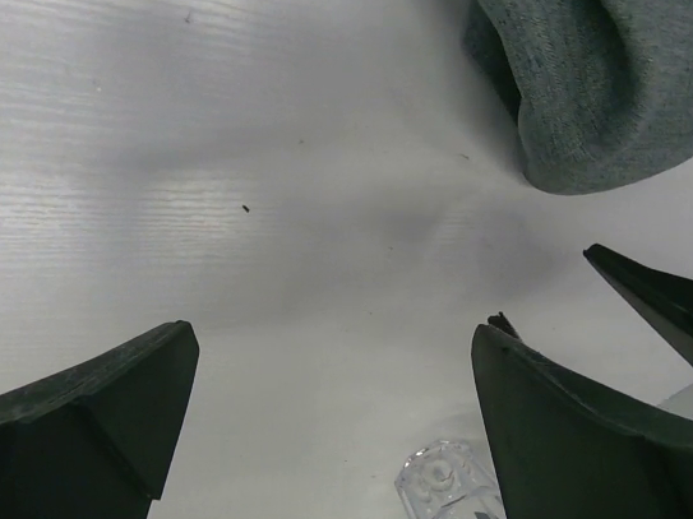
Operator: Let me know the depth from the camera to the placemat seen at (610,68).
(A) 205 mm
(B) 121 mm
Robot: A
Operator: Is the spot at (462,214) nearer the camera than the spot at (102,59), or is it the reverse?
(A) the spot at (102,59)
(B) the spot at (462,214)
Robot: A
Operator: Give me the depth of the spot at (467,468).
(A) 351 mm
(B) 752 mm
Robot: A
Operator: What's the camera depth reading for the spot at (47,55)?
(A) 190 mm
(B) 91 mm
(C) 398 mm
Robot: A
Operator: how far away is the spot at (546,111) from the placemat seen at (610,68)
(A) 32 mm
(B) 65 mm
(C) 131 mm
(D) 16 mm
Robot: A
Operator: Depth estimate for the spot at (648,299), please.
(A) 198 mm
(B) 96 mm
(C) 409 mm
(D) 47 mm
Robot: A
